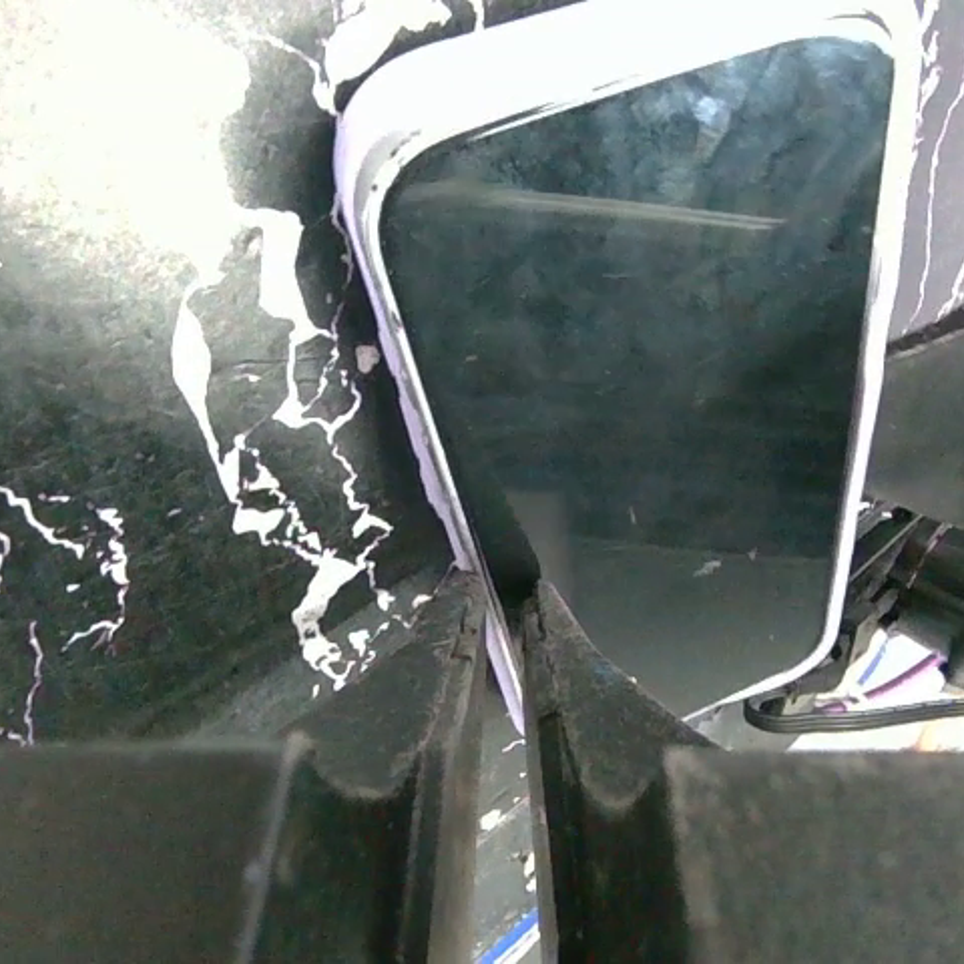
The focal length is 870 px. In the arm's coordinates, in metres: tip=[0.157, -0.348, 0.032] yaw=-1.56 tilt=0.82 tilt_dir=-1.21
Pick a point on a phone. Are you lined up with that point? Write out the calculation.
Phone: at (621, 165)
Where the gripper would land if it went straight down: (439, 551)
Error right in the picture ≈ 0.011 m
Error up in the picture ≈ 0.072 m
Picture right, in the arm's axes = (cos(yaw), sin(yaw)) = (cos(-1.56), sin(-1.56)) = (0.011, -1.000)
Picture up, in the arm's axes = (-sin(yaw), cos(yaw)) = (1.000, 0.011)
Move = error right * picture right + error up * picture up = 0.011 * (0.011, -1.000) + 0.072 * (1.000, 0.011) = (0.072, -0.010) m
Goal = tip + move = (0.157, -0.348) + (0.072, -0.010) = (0.229, -0.358) m
Length of the move = sqrt(0.072^2 + (-0.010)^2) = 0.073 m
Lined up (within 0.02 m)? 0.073 >= 0.02, so no
